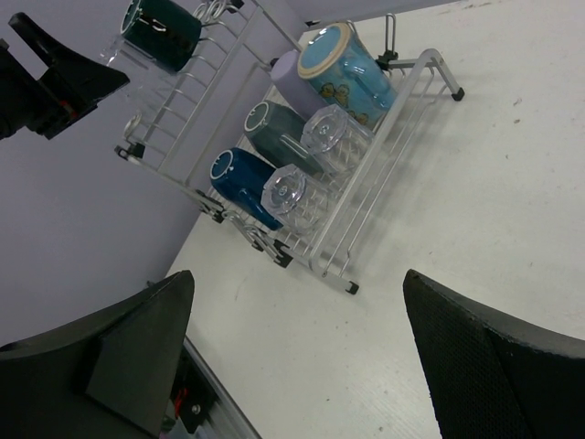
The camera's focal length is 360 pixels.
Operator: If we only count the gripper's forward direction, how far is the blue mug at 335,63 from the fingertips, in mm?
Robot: 335 mm along the approach axis.
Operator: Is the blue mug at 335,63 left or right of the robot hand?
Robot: Pretty sure it's right.
